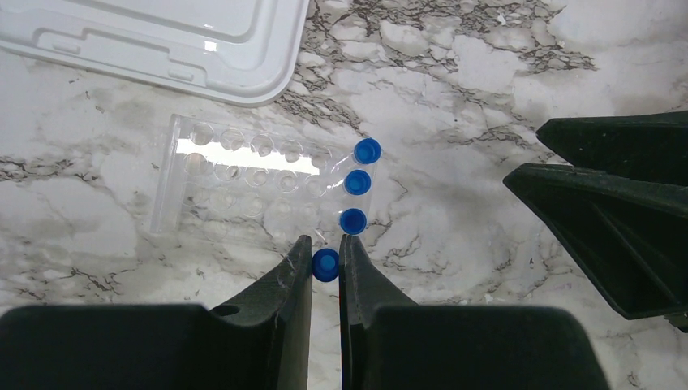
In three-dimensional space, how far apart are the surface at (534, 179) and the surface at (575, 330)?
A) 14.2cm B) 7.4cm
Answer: A
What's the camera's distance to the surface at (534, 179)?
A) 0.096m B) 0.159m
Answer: B
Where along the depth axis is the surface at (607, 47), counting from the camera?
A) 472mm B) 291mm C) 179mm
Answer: B
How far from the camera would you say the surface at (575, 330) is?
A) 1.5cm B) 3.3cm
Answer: B
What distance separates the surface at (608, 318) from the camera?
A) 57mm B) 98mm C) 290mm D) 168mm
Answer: C
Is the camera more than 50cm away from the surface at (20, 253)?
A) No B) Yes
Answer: A
